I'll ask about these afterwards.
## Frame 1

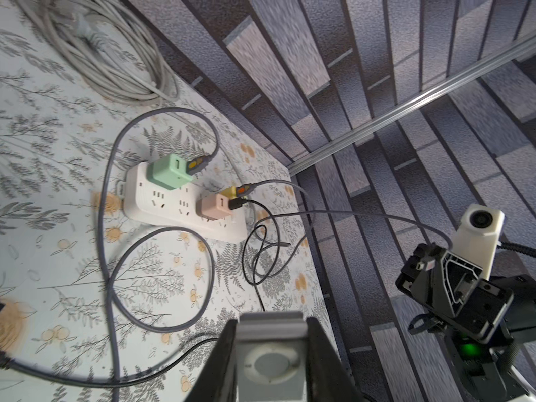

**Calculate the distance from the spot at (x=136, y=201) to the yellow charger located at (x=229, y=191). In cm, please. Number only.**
15.1

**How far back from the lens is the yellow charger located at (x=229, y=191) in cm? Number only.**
39.5

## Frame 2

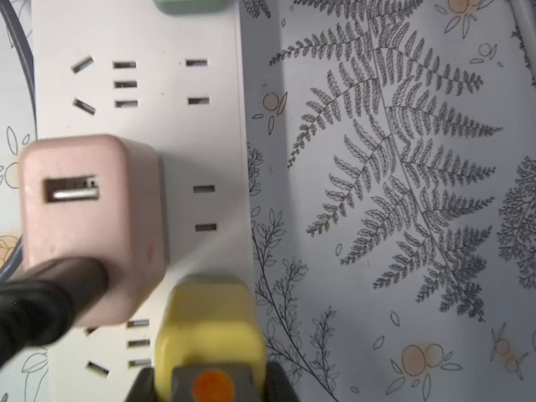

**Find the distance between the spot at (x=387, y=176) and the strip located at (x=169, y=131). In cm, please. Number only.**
9.9

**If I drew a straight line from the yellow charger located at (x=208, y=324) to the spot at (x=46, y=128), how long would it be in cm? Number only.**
8.0

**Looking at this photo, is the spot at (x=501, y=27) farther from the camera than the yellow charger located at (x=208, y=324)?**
Yes.

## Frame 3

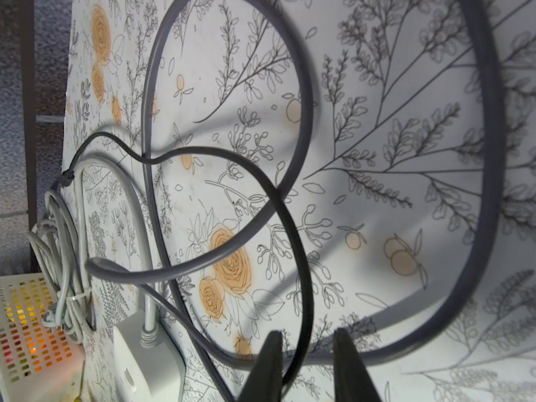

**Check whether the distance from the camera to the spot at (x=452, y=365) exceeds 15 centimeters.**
No.

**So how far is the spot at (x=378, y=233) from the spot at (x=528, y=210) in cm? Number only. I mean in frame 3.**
4.5

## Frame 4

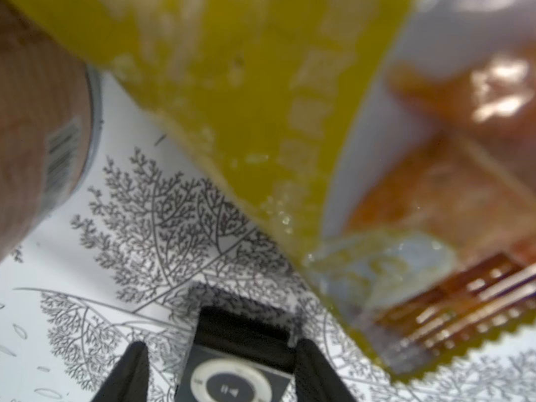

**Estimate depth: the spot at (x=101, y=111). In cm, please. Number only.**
7.0

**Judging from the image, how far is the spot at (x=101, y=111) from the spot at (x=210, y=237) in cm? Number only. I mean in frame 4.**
4.0

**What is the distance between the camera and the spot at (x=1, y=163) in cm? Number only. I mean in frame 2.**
13.0

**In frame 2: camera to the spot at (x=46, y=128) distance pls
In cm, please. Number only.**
10.9

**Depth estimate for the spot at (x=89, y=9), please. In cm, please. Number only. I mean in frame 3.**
24.7

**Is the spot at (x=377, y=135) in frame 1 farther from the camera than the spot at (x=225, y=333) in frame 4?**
Yes.

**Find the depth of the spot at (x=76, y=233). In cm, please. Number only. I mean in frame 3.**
44.3

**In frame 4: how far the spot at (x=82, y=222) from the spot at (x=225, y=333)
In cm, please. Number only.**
4.9

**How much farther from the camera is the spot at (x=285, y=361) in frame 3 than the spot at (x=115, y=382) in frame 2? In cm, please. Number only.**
4.2

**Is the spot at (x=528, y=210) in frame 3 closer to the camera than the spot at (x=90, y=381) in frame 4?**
Yes.

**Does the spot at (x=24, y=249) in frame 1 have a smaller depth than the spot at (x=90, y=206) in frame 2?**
No.

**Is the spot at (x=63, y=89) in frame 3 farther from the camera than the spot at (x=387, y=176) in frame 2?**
Yes.

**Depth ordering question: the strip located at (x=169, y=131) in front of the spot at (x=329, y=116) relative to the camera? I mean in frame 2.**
Yes.

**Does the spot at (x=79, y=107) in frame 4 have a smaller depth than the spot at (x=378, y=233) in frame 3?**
Yes.

